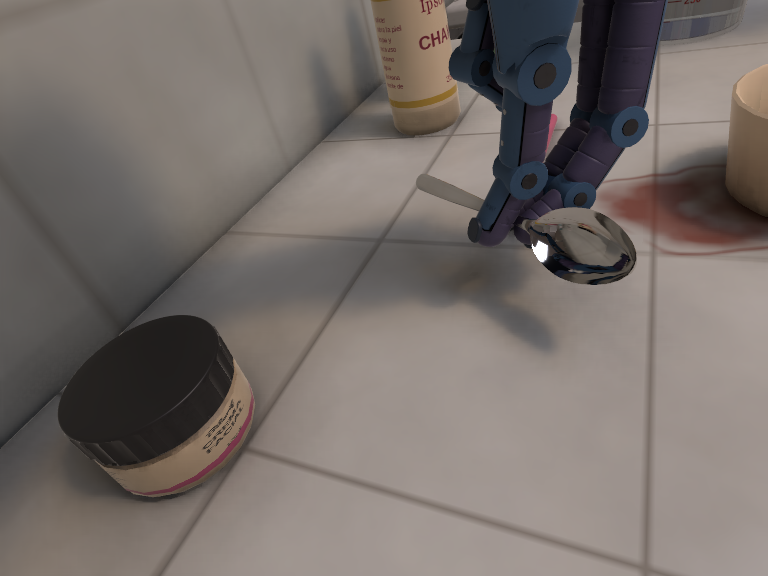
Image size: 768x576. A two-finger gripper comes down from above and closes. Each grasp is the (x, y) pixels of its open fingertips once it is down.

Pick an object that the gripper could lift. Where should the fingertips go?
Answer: [[79, 493], [259, 354]]

